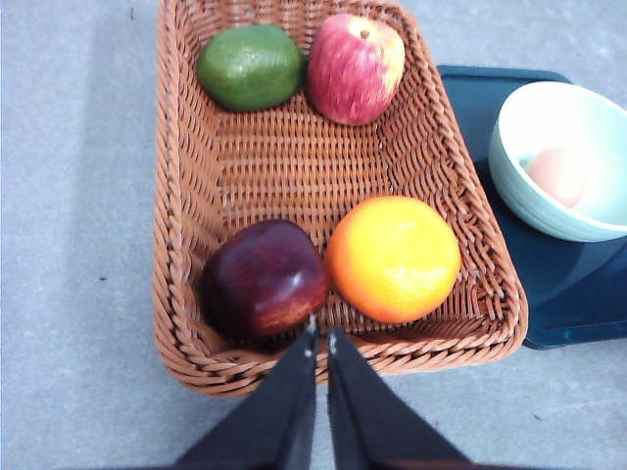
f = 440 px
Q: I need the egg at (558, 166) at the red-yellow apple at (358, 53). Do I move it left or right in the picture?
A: left
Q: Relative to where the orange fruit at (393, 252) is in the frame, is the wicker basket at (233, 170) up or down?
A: up
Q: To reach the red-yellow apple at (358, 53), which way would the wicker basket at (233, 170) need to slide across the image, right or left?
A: right
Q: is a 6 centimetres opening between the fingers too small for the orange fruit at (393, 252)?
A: Yes.
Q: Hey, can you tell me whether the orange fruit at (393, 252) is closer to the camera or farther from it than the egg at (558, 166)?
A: closer
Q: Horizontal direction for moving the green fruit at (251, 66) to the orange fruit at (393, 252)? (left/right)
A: right
